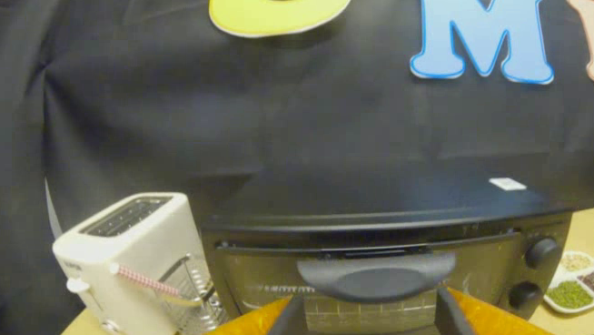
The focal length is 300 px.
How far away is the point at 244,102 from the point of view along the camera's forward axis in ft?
1.847

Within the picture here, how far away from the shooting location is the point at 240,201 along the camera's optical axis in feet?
0.871

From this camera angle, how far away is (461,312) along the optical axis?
0.100m

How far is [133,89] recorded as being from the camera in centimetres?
57.5

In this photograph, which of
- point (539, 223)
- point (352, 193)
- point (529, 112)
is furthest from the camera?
point (529, 112)

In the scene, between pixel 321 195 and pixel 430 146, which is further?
pixel 430 146

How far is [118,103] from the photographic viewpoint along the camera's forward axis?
0.583 meters

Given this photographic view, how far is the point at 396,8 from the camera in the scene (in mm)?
494

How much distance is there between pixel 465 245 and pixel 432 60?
0.476 metres

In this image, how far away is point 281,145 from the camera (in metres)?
0.571

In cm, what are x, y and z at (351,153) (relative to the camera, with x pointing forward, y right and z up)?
(55.7, 10.4, 3.1)

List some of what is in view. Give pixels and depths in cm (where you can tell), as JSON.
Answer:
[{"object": "electric oven", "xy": [379, 264]}, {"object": "wire rack", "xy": [193, 287]}, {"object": "divided white dish", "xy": [583, 282], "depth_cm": 22.6}, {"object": "white toaster", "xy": [129, 264], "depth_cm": 28.3}]

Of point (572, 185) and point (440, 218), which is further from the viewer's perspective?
point (572, 185)

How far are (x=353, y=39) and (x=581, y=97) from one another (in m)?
0.619

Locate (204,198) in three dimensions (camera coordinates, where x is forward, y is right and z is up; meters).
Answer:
(0.614, -0.205, -0.076)

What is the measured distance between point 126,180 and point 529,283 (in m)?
0.777

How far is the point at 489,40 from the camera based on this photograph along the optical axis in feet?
1.557

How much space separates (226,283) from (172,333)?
20.9 cm
